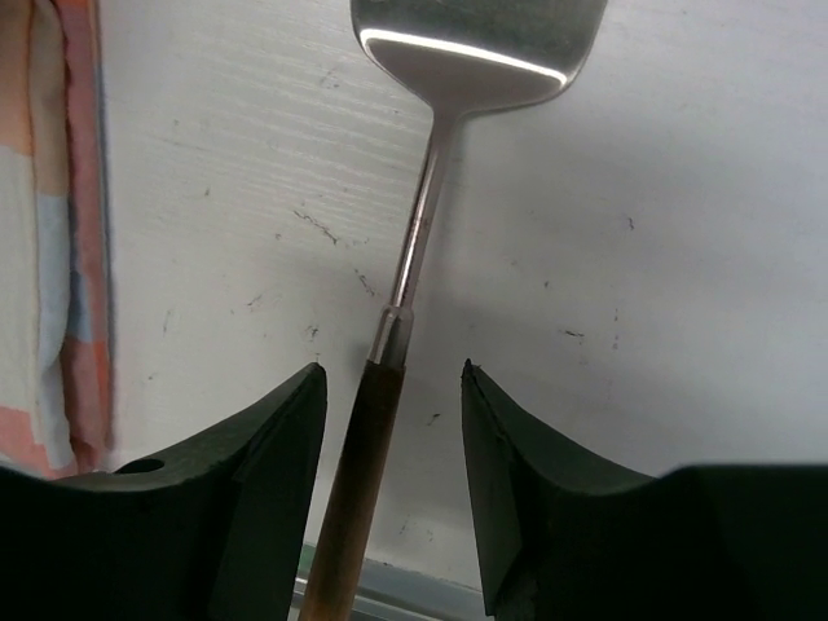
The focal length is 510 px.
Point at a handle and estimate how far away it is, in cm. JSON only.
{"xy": [349, 514], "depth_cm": 12.6}
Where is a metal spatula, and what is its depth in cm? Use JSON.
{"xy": [467, 54], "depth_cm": 12.3}
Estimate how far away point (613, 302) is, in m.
0.15
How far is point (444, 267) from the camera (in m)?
0.15
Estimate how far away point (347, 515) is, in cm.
12.6
